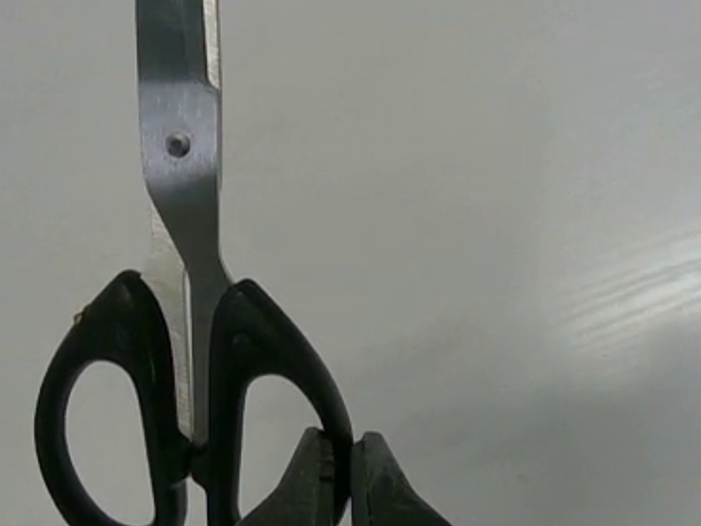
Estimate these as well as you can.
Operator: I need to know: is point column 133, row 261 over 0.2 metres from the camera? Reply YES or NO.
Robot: YES
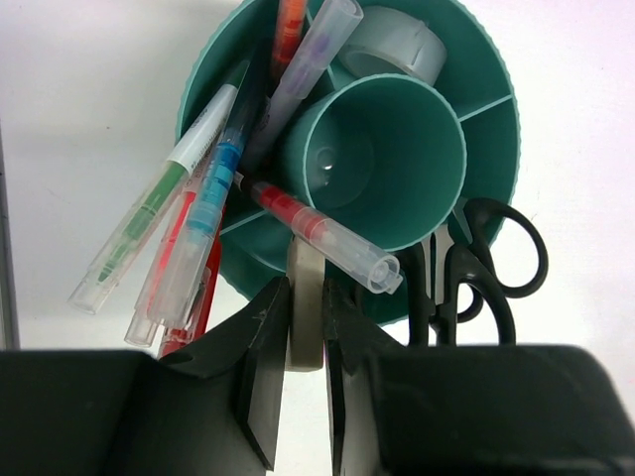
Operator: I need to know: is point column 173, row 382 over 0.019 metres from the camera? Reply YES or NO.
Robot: YES
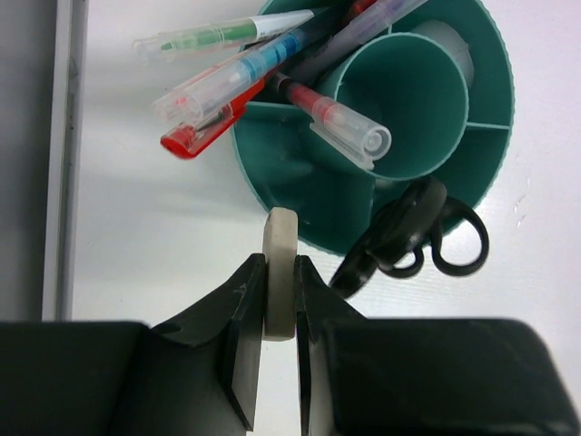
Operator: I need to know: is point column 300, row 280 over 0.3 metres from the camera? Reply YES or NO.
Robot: NO
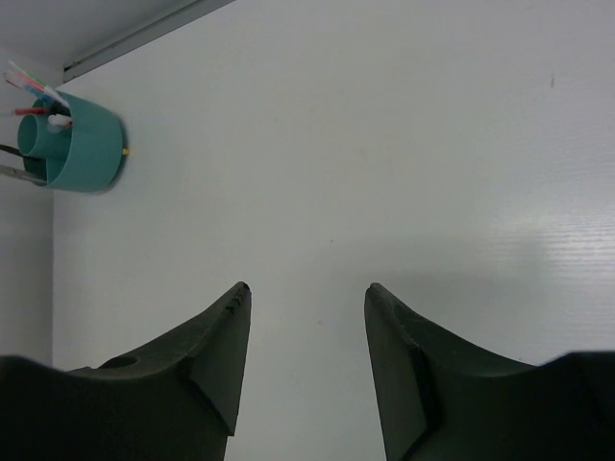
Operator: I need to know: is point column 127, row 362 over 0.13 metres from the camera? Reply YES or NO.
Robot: NO
